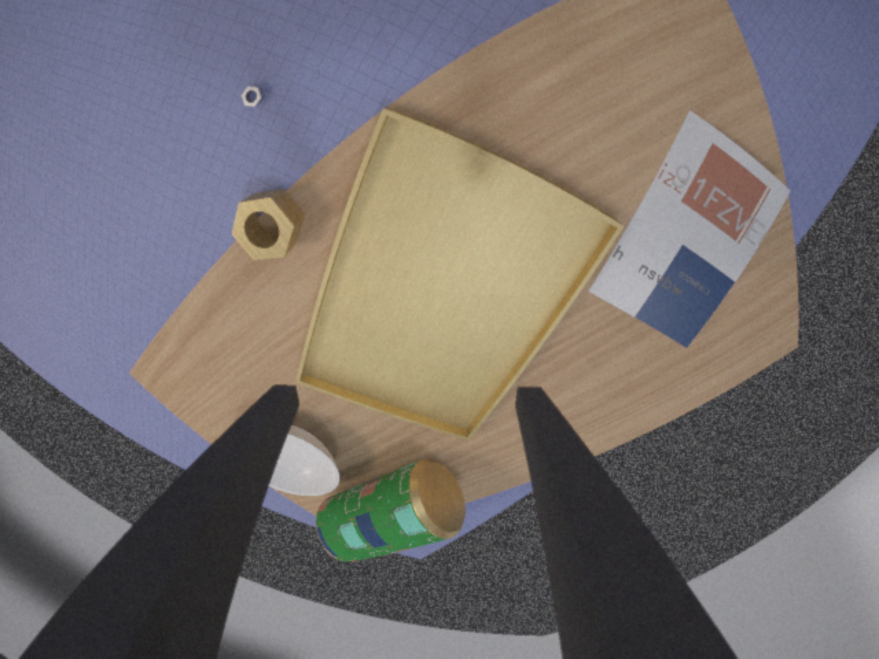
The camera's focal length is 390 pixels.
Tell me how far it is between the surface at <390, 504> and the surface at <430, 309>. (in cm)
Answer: 15 cm
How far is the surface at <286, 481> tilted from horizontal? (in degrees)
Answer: 57°
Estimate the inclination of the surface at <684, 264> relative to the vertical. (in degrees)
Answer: 76°
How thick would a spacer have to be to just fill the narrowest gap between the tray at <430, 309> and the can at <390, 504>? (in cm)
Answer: 4 cm
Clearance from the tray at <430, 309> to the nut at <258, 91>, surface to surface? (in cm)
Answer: 6 cm
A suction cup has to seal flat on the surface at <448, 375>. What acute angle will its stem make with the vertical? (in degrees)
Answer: 0°
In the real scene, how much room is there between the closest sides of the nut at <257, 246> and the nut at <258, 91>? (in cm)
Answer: 5 cm
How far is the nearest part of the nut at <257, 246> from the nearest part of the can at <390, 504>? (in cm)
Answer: 17 cm
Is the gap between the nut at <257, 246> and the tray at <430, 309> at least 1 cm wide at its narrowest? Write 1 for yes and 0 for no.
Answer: 1
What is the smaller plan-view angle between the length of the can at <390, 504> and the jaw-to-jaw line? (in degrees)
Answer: 39°
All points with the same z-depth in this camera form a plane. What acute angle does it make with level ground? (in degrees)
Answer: 35°
